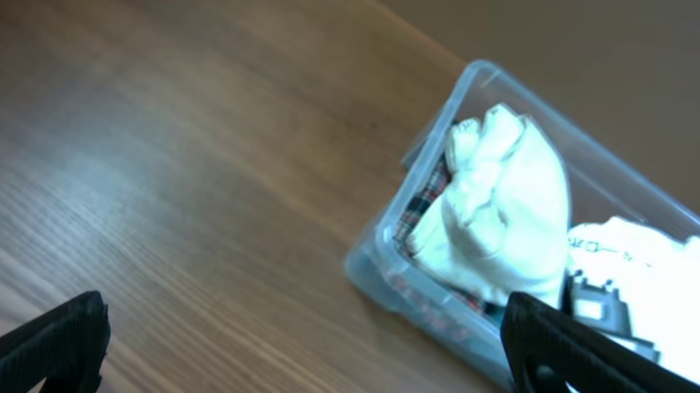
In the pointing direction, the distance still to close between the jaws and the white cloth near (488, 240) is 211 millimetres.
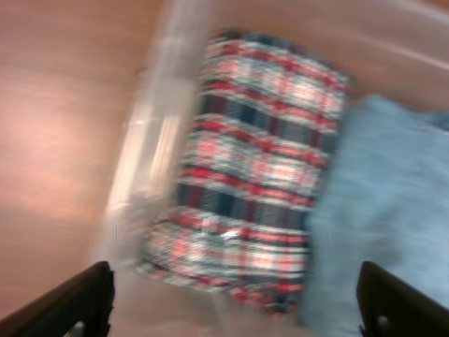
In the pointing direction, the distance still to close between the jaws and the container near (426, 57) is 322 millimetres.
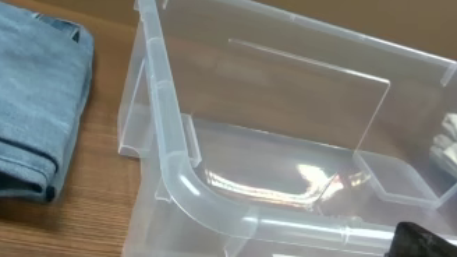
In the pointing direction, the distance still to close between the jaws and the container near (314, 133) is 357 millimetres.
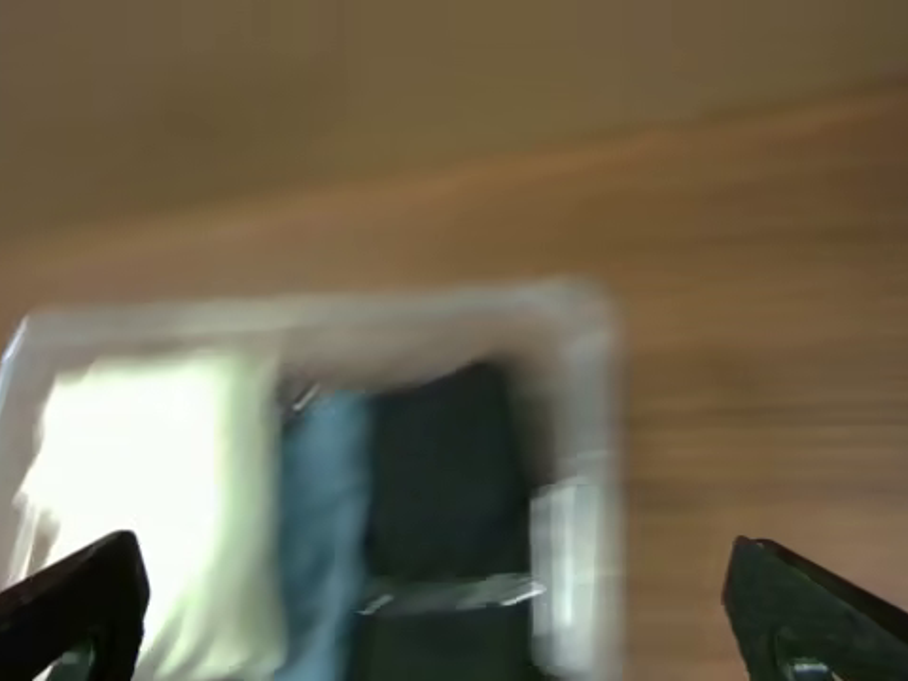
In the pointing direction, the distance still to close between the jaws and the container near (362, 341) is 313 millimetres.
